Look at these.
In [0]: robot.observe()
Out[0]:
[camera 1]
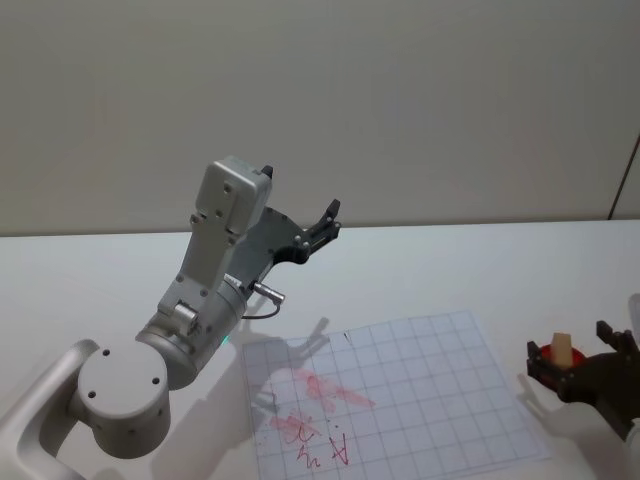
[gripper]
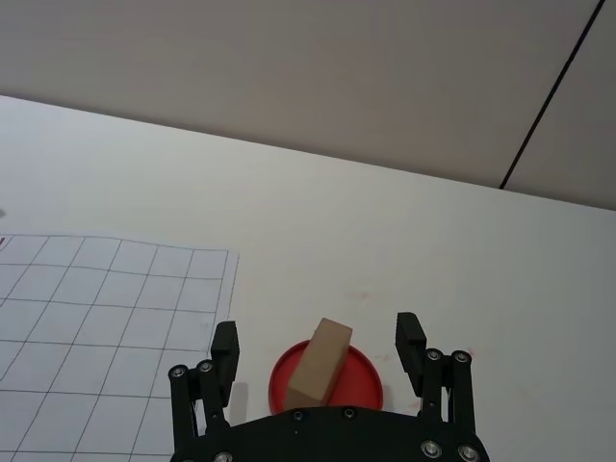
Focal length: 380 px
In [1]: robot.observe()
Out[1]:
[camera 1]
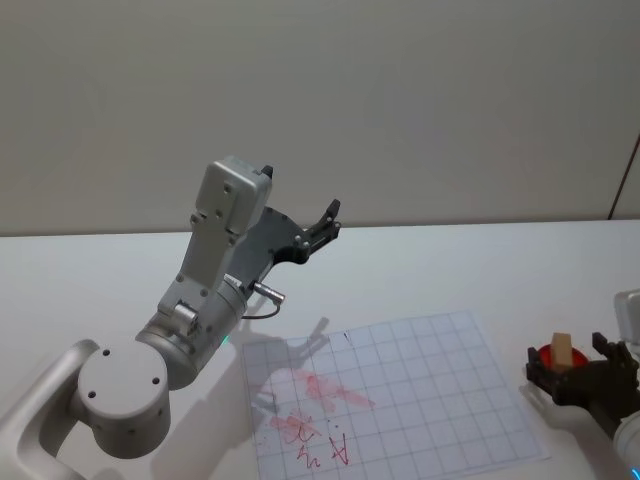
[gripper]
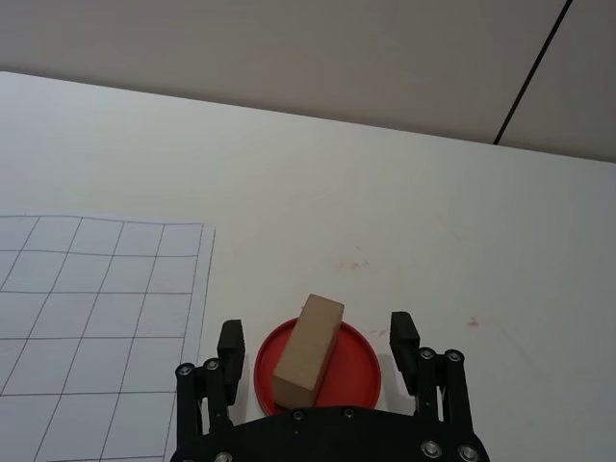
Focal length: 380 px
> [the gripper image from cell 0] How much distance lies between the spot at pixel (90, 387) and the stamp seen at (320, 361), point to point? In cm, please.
~13.2 cm
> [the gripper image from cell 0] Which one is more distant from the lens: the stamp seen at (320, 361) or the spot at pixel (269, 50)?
The spot at pixel (269, 50)
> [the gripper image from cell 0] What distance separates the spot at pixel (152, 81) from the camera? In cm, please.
~39.0 cm
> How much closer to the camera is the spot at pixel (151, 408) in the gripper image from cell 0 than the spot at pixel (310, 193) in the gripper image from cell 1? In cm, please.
9.2 cm
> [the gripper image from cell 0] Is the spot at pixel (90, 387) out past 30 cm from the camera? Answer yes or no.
No
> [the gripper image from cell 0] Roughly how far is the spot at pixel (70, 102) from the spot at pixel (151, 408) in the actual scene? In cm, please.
~35.5 cm
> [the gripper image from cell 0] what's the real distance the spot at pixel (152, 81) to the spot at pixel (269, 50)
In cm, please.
~12.8 cm
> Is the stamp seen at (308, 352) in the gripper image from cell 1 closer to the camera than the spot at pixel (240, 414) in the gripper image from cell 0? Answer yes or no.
Yes
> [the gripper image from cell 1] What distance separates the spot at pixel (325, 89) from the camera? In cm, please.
~37.5 cm
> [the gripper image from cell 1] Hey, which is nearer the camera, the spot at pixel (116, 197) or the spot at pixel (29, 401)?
The spot at pixel (29, 401)
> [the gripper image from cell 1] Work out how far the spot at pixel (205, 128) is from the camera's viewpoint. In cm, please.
~33.6 cm
